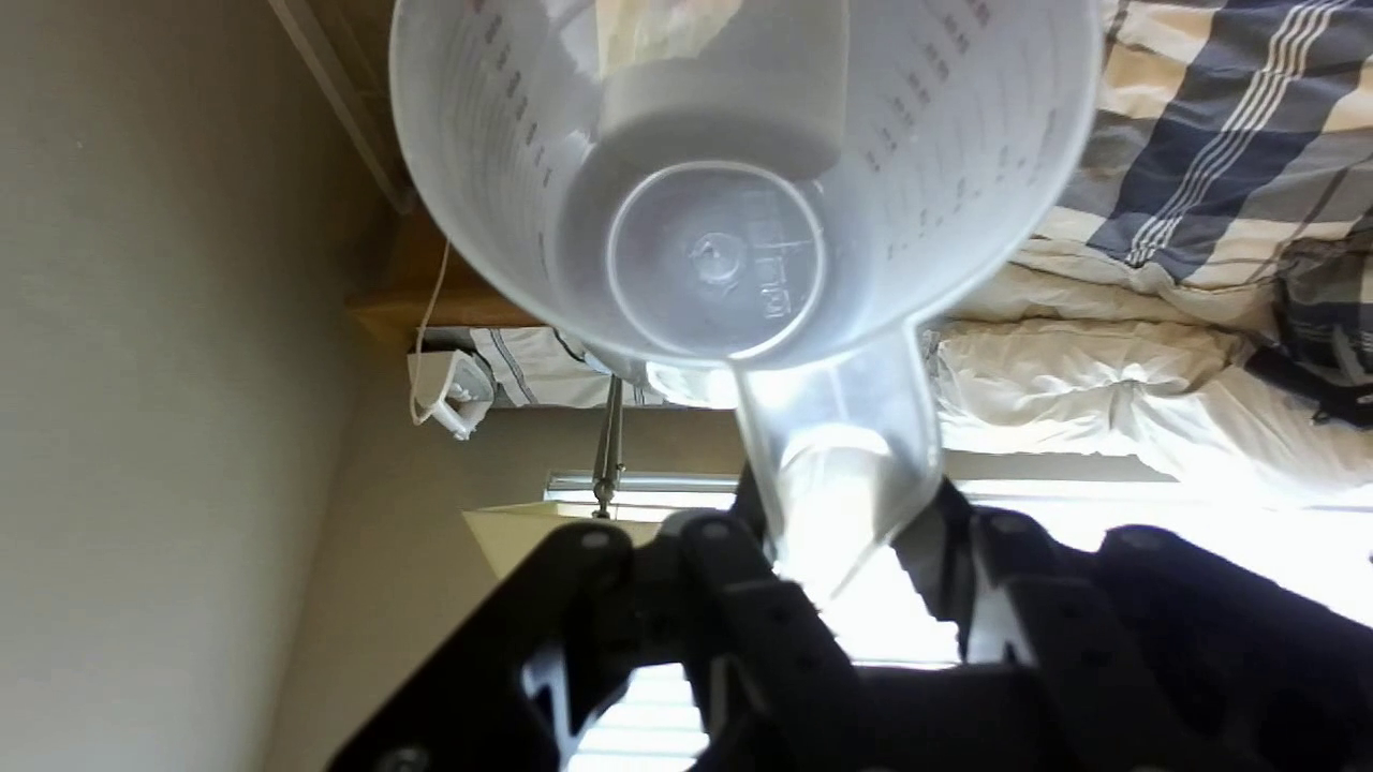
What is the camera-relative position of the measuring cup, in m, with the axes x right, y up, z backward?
(0.011, 0.063, -0.228)
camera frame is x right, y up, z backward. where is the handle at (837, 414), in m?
(0.028, -0.004, -0.151)
